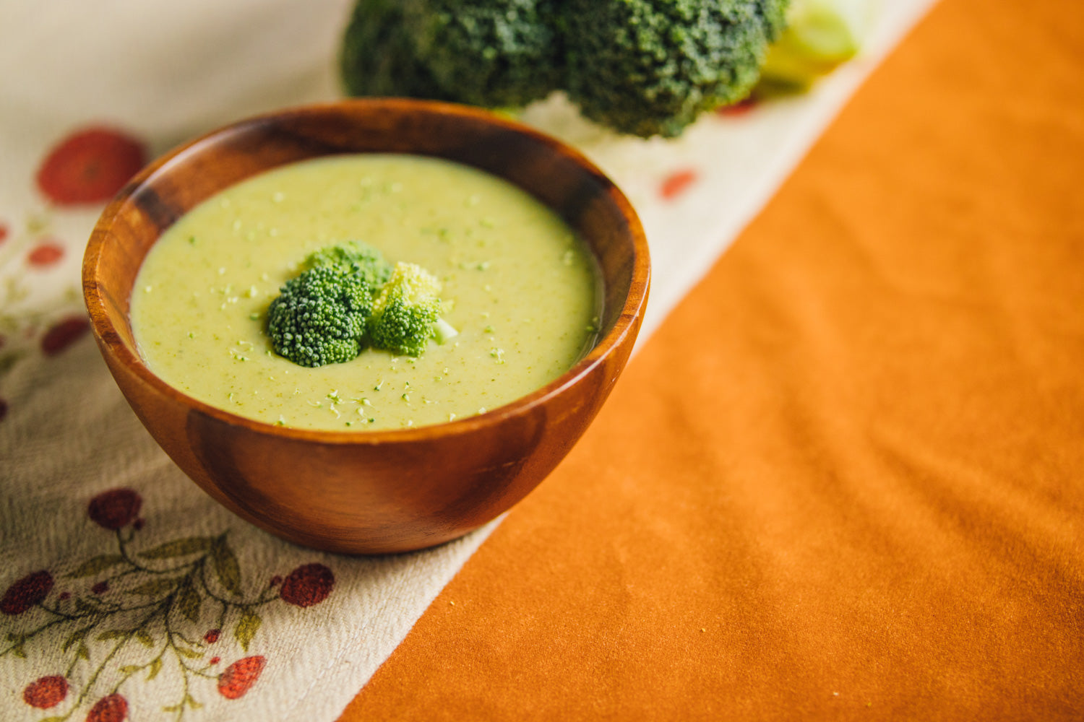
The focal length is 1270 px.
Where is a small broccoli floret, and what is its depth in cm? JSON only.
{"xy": [321, 316], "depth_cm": 33.2}
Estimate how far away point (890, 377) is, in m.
0.416
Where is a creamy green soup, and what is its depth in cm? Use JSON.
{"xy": [401, 220], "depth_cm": 39.0}
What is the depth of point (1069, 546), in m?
0.357
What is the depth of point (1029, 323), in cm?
43.4
